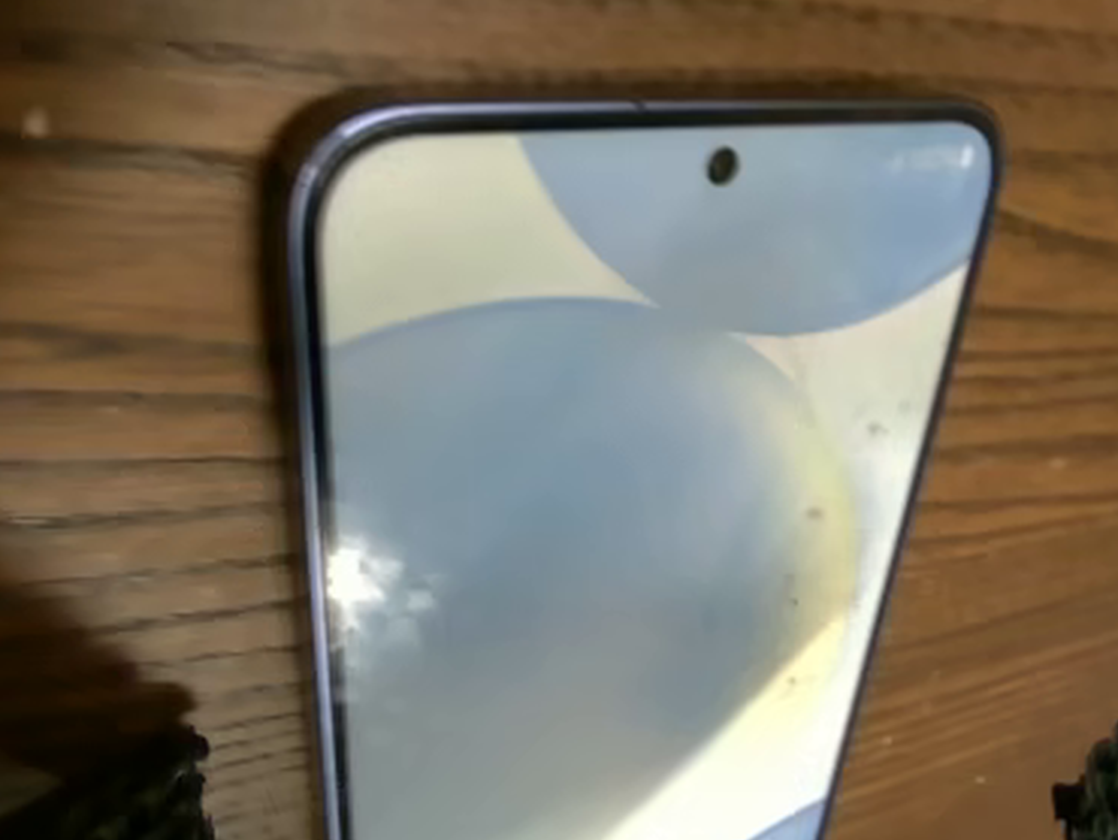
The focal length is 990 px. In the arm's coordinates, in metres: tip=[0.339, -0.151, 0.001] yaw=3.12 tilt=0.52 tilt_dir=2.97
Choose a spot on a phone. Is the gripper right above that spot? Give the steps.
Phone: pixel (633, 291)
Spot straight below the gripper: (529, 695)
Gap right in the picture ≈ 0.012 m
Gap up in the picture ≈ 0.043 m
Picture right, in the arm's axes = (cos(yaw), sin(yaw)) = (cos(3.12), sin(3.12)) = (-1.000, 0.022)
Picture up, in the arm's axes = (-sin(yaw), cos(yaw)) = (-0.022, -1.000)
Move = gap right × picture right + gap up × picture up = 0.012 × (-1.000, 0.022) + 0.043 × (-0.022, -1.000) = (-0.013, -0.043) m
Target = tip + move = (0.339, -0.151) + (-0.013, -0.043) = (0.326, -0.194) m
Distance to move = √((-0.013)² + (-0.043)²) = 0.045 m
Lined up (within 0.02 m)? 0.045 ≥ 0.02, so no
